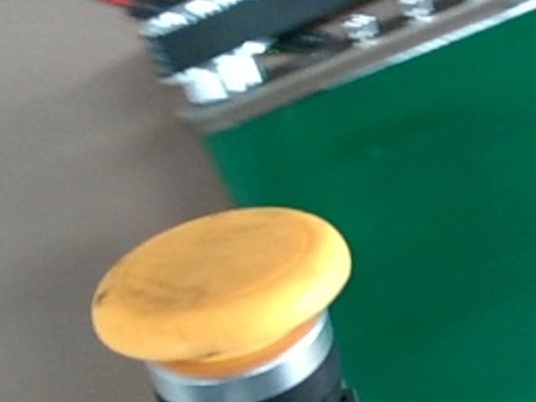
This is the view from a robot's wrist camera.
In the real world, how wide is the yellow button at x=212, y=298?
Answer: around 37mm
